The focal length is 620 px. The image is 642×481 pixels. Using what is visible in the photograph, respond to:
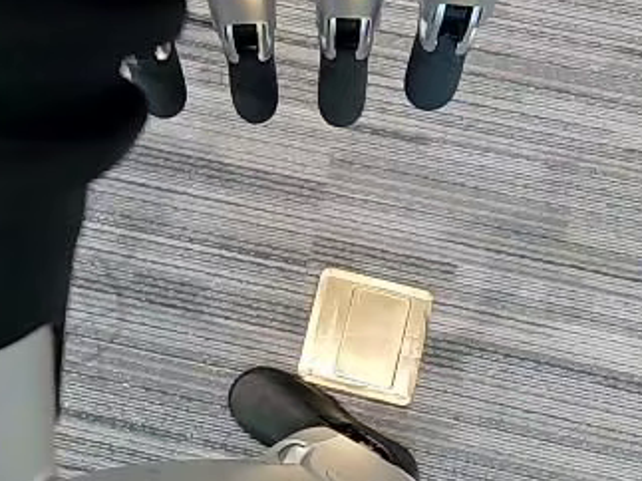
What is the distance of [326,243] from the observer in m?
0.61

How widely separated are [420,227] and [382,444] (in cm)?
20.8

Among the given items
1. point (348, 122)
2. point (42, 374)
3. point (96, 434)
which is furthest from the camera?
point (96, 434)

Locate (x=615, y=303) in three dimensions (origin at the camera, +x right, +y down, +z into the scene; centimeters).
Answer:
(27.9, 6.0, 61.2)

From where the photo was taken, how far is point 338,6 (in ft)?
0.51

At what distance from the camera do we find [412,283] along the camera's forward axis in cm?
60.8

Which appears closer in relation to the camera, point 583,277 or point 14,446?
point 14,446

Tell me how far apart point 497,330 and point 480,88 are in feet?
0.80

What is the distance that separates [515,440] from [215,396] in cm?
28.3

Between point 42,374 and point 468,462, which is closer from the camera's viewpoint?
point 42,374

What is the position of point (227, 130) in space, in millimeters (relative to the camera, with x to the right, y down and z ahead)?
(-94, -111, 629)

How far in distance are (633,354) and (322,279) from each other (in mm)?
300

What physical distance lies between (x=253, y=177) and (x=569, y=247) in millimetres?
314

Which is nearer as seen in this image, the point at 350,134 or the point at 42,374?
the point at 42,374

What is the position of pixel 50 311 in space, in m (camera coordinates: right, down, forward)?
(-0.031, 0.008, 0.071)

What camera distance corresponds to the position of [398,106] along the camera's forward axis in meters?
0.64

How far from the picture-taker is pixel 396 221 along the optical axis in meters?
0.62

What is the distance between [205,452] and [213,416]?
1.30 inches

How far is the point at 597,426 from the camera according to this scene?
595mm

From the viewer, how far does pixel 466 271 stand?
0.61 m

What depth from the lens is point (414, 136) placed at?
634 mm

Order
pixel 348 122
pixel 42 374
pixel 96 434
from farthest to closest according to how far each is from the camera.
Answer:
pixel 96 434
pixel 348 122
pixel 42 374

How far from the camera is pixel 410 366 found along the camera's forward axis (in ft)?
1.92
